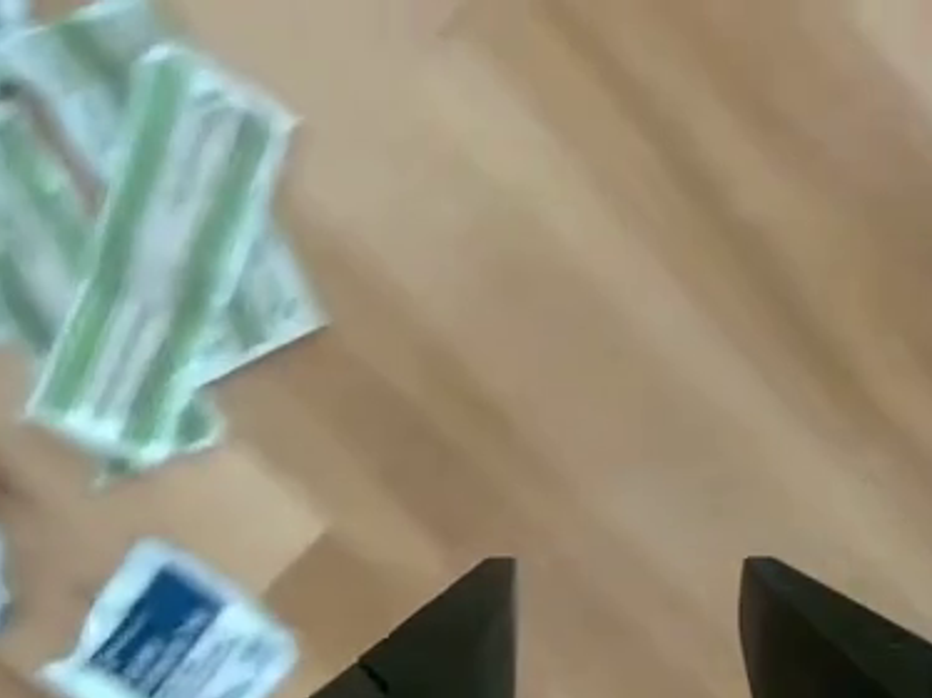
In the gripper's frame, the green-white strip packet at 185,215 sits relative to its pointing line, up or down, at 4 cm up.
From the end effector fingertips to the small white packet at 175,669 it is 15 cm.
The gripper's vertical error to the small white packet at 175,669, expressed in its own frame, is 7 cm down.
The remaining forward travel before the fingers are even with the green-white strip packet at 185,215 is 9 cm.
